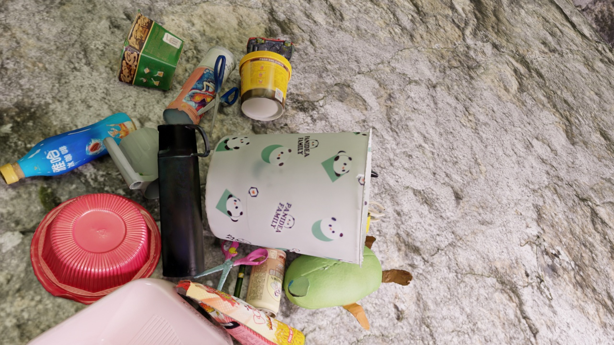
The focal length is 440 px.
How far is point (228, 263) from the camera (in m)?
0.74
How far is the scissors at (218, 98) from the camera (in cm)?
91.9
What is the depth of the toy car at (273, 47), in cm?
109.0
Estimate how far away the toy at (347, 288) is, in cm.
81.2
